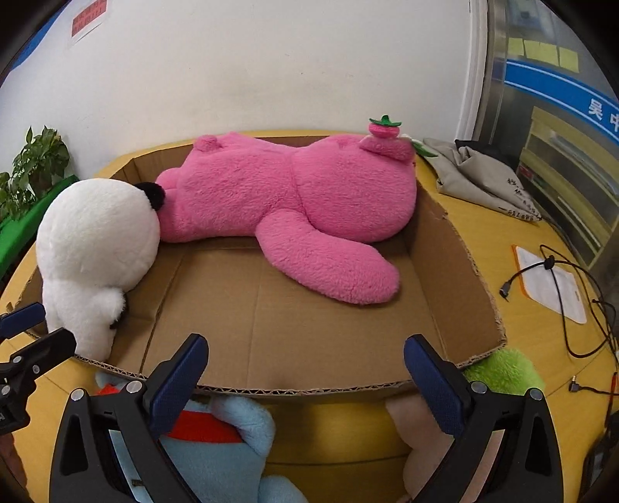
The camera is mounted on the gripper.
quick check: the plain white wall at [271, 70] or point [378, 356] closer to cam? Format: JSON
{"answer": "point [378, 356]"}
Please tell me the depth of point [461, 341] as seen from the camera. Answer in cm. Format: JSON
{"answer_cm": 14.6}
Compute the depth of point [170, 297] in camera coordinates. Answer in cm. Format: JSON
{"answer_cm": 20.6}
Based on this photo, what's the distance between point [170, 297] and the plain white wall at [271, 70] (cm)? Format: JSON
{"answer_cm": 66.4}
